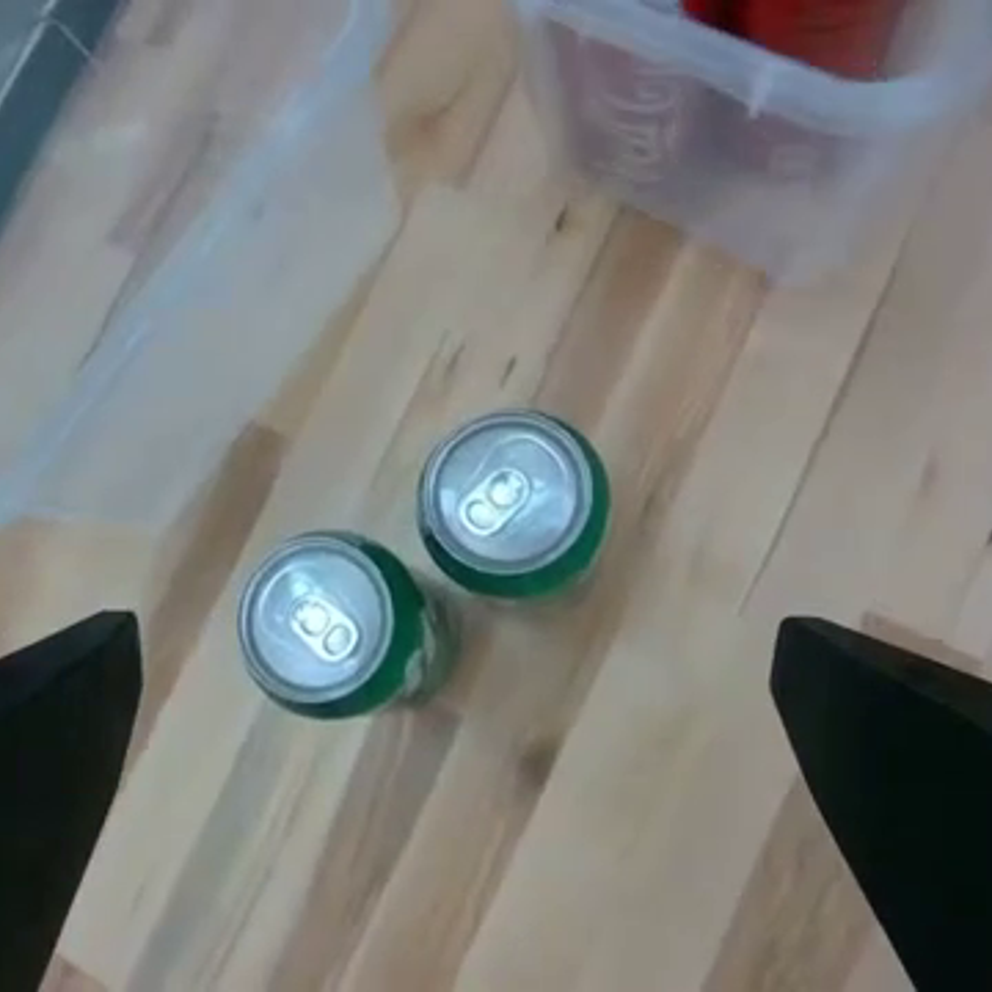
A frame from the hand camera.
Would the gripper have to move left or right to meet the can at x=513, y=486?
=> Right.
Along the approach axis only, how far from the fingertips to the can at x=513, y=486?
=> 178 mm.
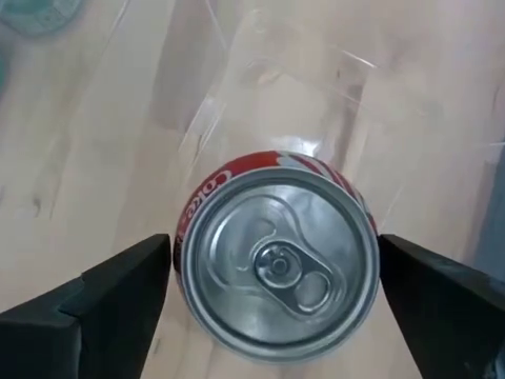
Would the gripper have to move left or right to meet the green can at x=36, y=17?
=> Left.
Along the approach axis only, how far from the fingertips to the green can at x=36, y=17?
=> 154 mm.
